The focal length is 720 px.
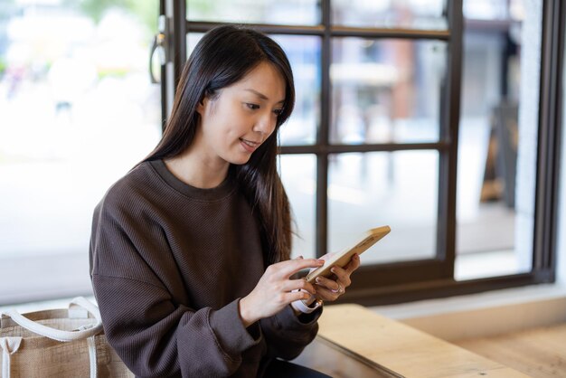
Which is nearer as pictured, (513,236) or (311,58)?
(311,58)

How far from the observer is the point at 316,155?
2.23 meters

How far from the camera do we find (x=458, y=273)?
3.74 metres

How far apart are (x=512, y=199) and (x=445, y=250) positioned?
11.4 feet

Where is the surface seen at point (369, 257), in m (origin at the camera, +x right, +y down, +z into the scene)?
(0.31, 0.24, 2.58)

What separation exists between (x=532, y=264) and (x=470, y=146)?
543 cm

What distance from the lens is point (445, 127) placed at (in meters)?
2.41

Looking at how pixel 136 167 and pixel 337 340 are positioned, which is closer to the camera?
pixel 136 167

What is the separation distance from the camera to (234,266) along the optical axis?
144cm

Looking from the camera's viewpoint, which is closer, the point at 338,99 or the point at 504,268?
the point at 504,268

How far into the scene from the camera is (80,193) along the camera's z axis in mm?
4812

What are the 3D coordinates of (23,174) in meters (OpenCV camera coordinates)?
(-1.77, -0.10, 4.91)

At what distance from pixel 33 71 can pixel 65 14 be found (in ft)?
1.49

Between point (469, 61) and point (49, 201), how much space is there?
5659 millimetres

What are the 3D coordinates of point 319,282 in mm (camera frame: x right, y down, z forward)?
(66, 168, 1290)

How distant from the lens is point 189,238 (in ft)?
4.46

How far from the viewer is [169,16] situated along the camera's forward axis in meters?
2.01

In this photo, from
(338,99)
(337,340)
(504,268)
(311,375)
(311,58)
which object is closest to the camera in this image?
(311,375)

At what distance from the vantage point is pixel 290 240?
1.57 m

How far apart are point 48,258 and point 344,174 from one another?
112 inches

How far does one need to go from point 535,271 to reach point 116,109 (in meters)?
3.28

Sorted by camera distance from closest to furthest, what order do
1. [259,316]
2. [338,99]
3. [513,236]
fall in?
[259,316] < [513,236] < [338,99]

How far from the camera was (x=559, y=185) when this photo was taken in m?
2.60
